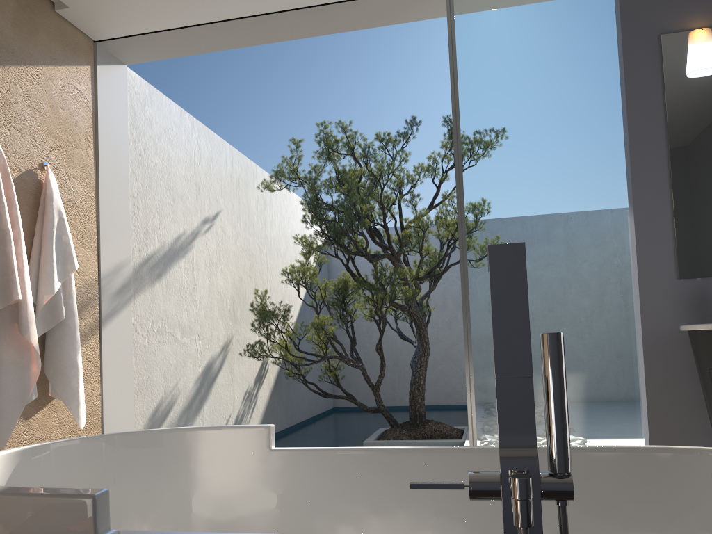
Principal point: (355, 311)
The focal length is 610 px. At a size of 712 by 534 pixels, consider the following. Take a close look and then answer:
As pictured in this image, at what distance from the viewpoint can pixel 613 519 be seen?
1.66 m

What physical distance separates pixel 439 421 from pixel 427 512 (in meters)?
6.12

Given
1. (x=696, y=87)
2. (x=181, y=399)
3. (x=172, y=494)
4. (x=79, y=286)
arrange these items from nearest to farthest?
(x=172, y=494) → (x=696, y=87) → (x=79, y=286) → (x=181, y=399)

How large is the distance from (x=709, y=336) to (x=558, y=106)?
152 centimetres

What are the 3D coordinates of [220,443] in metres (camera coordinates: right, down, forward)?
(-0.42, 0.41, 1.92)

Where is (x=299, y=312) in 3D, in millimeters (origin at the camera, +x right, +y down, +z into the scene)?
(-745, 12, 8083)

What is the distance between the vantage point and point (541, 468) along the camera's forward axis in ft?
5.64

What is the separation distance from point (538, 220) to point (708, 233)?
826 mm

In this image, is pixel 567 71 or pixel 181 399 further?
pixel 181 399

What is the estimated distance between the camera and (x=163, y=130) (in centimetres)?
484

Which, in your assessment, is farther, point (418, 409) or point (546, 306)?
point (418, 409)

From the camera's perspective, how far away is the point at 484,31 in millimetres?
3491

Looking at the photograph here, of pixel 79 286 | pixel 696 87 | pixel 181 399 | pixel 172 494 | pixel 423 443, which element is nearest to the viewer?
pixel 172 494

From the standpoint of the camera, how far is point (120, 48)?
4.11 m

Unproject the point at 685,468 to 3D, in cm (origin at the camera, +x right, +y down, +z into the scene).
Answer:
(87, 41, 162)

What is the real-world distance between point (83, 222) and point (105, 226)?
0.21 m

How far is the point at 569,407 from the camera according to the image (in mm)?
3305

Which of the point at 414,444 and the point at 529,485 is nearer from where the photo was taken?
the point at 529,485

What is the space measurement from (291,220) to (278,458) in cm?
633

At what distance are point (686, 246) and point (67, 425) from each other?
138 inches

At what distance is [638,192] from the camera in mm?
3172

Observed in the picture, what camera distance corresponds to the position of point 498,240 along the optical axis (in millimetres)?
3423

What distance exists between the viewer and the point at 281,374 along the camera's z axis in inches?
286
